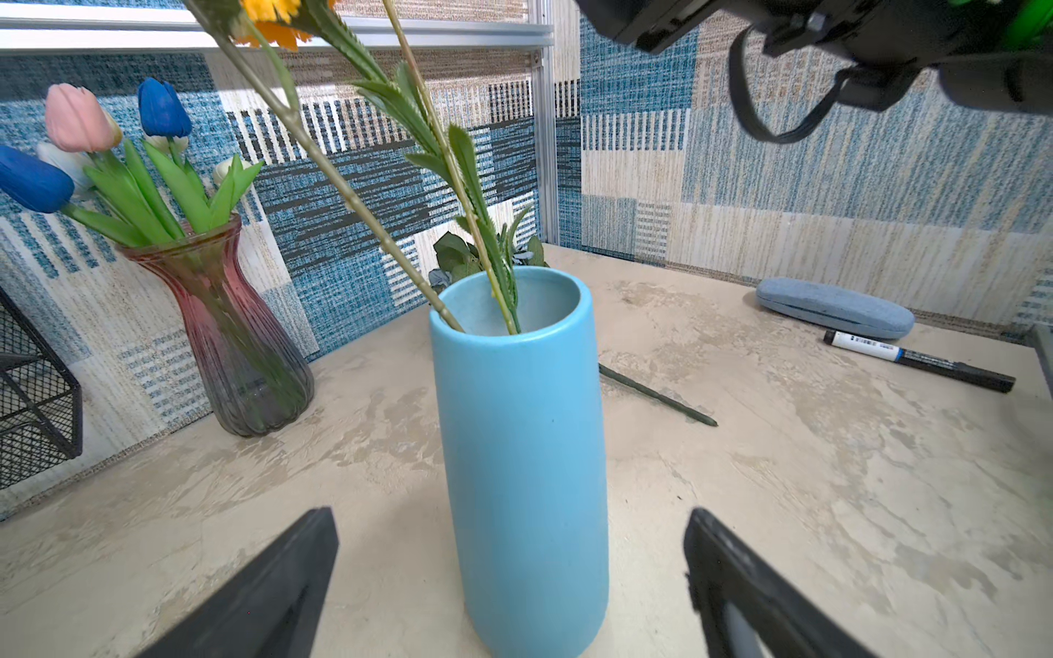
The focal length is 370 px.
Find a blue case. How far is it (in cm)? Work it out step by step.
Position in the image: (850, 311)
Opposite edges: (829, 327), (840, 287)
Size in the image = sqrt((840 - 829)**2 + (327 - 287)**2) = 41 px
True size ~ 5.3 cm
Distance = focal length * true size / size in the image = 370 * 5.3 / 41 = 47.8 cm
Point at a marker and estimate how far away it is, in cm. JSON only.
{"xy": [890, 355], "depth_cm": 41.5}
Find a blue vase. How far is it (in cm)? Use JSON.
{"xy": [521, 412], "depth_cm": 14.1}
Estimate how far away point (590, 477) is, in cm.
17.2
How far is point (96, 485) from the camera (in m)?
0.390
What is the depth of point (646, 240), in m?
0.756
